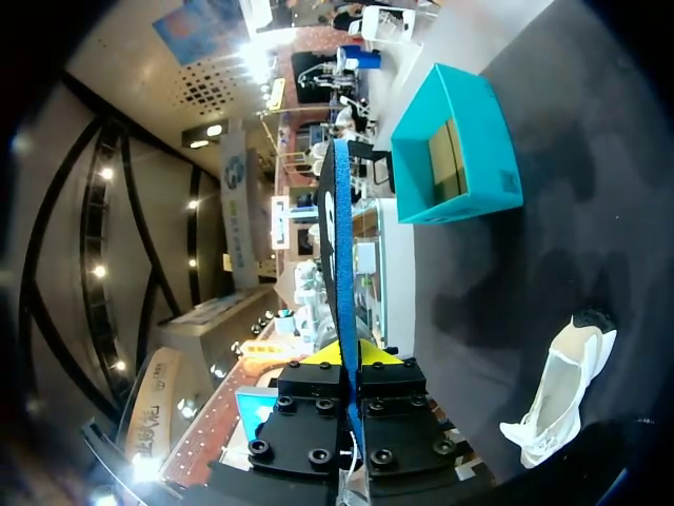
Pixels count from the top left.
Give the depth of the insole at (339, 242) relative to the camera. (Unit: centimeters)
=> It's about 8.2 cm away.
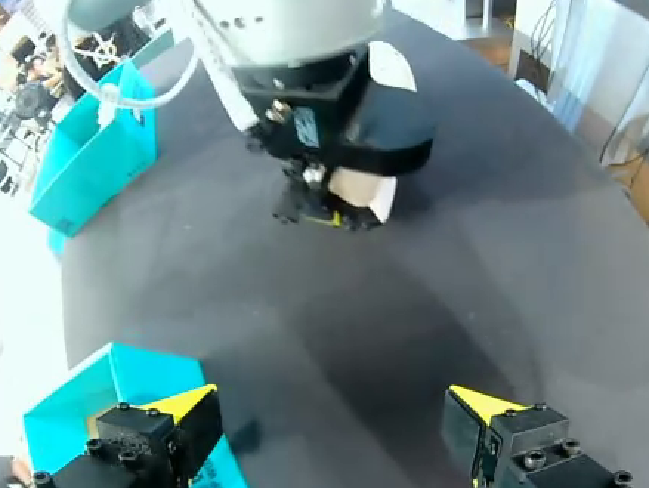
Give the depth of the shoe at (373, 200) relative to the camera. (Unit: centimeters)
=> It's about 32.5 cm away.
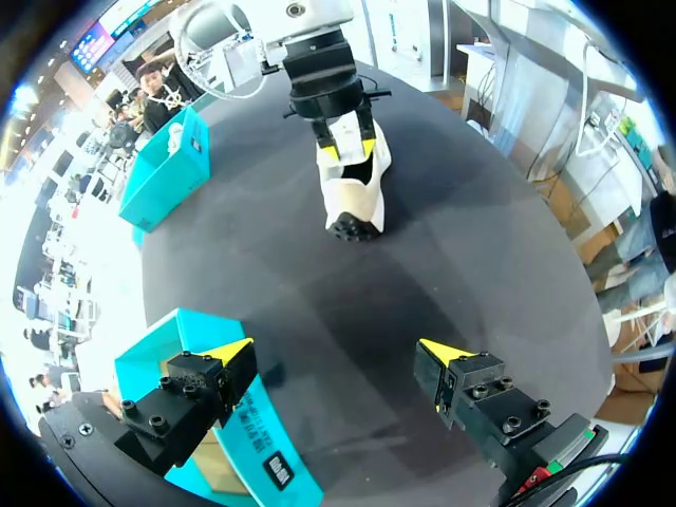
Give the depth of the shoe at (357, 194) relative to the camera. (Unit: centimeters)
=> It's about 28.4 cm away.
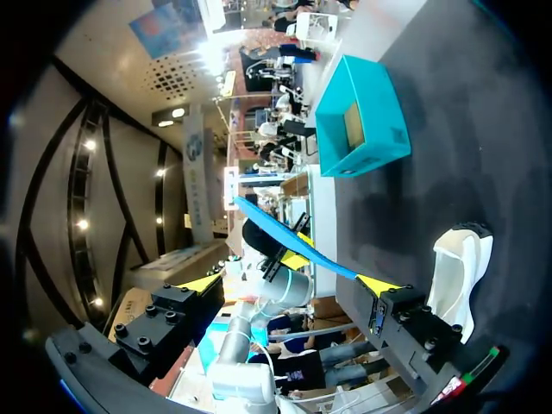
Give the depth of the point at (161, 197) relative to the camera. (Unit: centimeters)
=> It's about 539.7 cm away.
